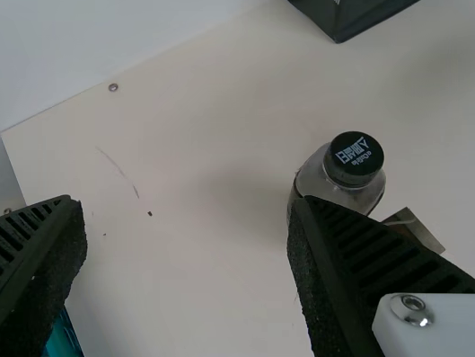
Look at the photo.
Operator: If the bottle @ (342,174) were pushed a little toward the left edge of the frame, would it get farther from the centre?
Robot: No
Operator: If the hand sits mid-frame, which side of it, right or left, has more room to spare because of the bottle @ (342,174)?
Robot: Left
